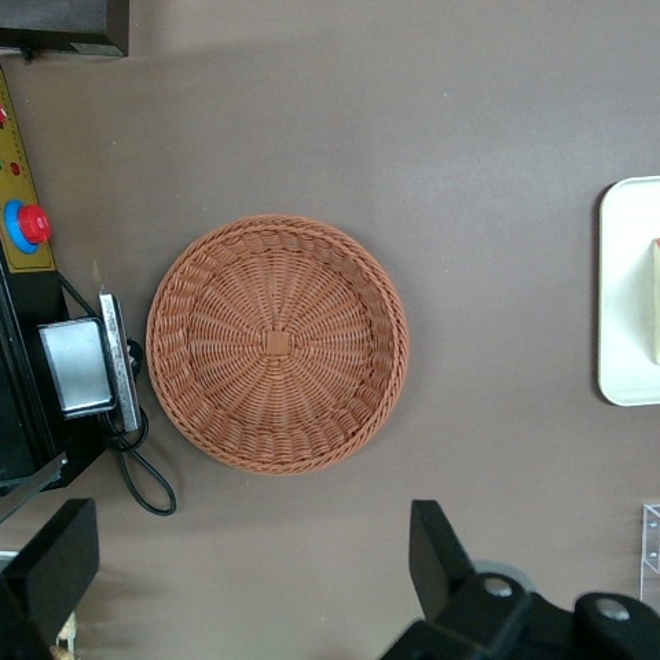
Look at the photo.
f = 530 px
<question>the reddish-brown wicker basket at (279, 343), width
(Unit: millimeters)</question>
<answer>I'd put it at 288 millimeters.</answer>
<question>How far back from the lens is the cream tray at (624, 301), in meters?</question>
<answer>Around 0.621 meters.</answer>
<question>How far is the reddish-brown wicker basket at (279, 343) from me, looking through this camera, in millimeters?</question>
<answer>Depth: 629 millimeters.</answer>
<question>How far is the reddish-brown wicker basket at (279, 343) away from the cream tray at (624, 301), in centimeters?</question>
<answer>I'd say 40.8 centimeters.</answer>
